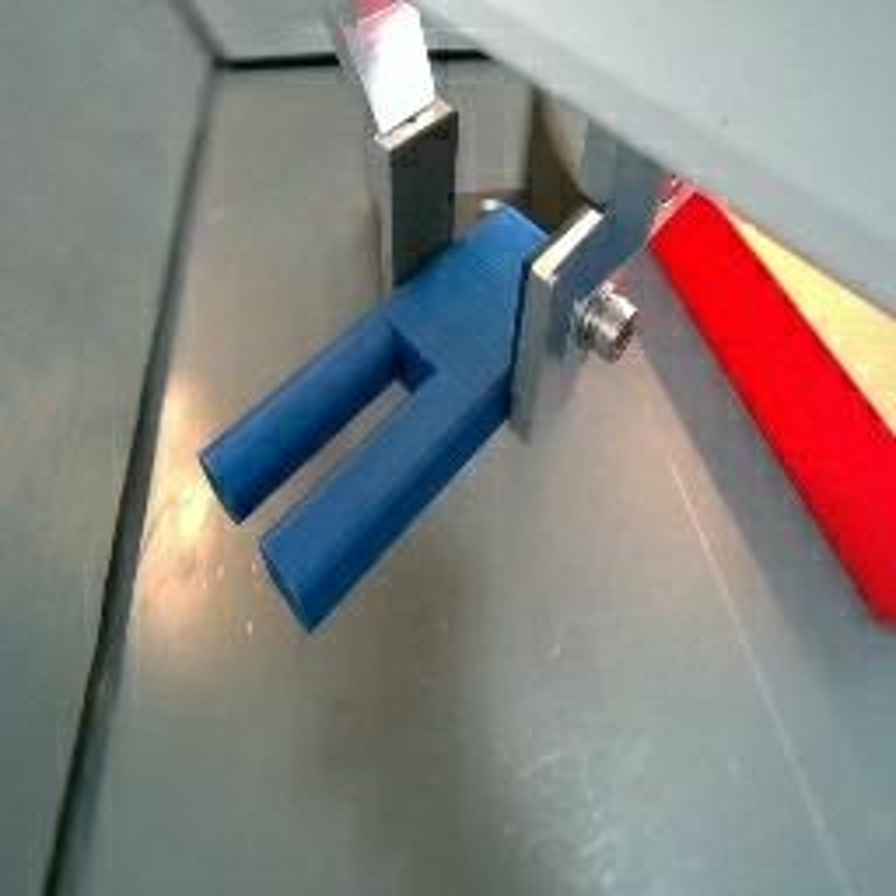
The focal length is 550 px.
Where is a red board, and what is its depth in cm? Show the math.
Position in the image: (827, 435)
Endpoints: (761, 430), (850, 375)
Apparent span = √((850 - 761)² + (430 - 375)²) = 105 px
True span ≈ 4.8 cm
Distance = focal length × true span / apparent span = 550 × 4.8 / 105 = 25.1 cm
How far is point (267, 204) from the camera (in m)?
0.359
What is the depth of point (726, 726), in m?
0.201
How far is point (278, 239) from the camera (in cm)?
34.0
